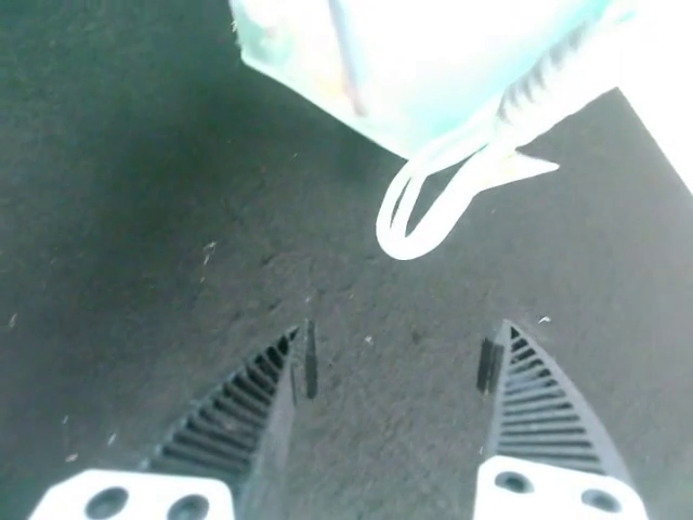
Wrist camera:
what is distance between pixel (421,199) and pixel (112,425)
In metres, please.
0.215 m
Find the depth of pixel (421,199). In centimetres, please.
31.8 cm
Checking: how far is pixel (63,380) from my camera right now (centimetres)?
23.1 cm
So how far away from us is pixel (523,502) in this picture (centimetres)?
7.4 cm
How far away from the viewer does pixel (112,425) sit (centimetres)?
23.2 cm
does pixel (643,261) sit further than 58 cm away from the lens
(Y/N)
N
